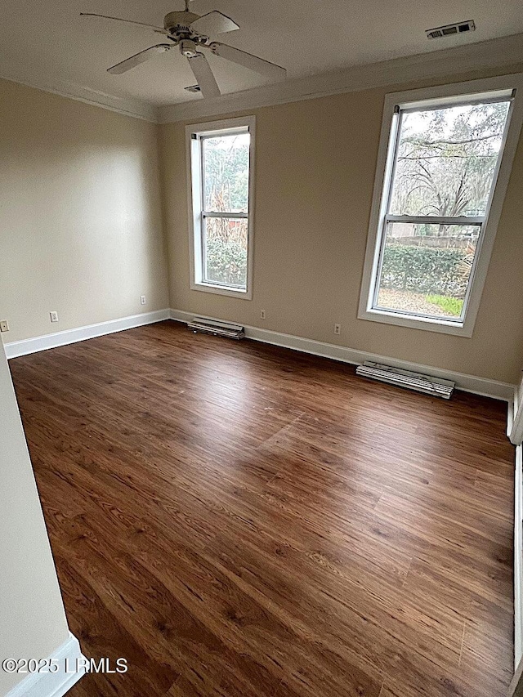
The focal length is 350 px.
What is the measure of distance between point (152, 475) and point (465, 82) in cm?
365

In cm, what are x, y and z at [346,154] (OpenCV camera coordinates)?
(81, -184, 335)

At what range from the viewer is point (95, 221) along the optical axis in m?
4.16

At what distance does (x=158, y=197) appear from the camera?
15.7 feet

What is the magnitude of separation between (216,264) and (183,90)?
1916 millimetres

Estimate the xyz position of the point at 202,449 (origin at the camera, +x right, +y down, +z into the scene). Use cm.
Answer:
(-40, 67, 236)

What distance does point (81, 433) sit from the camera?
2471 millimetres

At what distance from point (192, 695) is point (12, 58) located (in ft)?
15.0

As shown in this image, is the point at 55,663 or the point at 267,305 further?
the point at 267,305

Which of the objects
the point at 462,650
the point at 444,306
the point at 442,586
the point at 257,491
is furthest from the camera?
the point at 444,306

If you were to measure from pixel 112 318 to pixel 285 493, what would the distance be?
3565 millimetres

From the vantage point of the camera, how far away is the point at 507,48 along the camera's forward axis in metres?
2.54

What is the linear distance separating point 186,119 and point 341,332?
3210 millimetres

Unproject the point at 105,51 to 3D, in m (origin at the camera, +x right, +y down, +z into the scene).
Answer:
(-1.28, -2.42, 2.88)

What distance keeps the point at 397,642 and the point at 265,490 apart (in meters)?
0.90

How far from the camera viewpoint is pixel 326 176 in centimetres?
352

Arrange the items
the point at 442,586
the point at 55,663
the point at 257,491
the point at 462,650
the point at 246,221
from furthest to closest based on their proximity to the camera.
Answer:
the point at 246,221
the point at 257,491
the point at 442,586
the point at 462,650
the point at 55,663

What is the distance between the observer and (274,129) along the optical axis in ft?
12.1

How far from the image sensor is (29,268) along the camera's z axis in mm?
3699

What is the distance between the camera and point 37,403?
9.30ft

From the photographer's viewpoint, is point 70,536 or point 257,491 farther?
point 257,491

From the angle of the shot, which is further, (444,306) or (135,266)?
(135,266)

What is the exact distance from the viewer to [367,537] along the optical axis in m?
1.73
